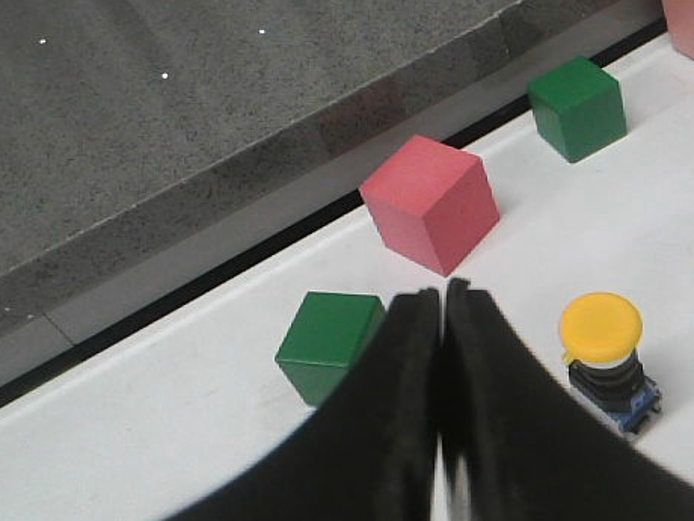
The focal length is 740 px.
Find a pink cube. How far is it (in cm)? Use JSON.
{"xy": [430, 203], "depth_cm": 45.7}
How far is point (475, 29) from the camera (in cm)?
52.2
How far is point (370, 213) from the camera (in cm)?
49.9
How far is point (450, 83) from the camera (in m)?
0.54
